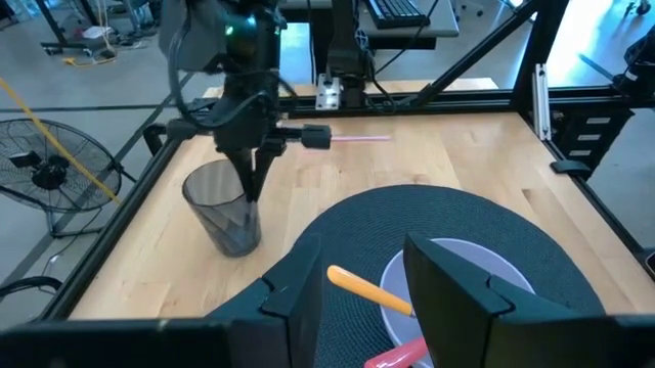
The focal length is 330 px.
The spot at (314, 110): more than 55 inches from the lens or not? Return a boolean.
false
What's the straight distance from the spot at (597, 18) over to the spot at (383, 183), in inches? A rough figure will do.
around 179 inches
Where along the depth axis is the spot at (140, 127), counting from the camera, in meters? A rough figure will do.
around 2.45 meters
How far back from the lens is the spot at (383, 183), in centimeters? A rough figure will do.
around 56 centimeters
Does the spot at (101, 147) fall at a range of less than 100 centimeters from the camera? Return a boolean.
false
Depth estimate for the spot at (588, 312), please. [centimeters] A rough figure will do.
around 37 centimeters
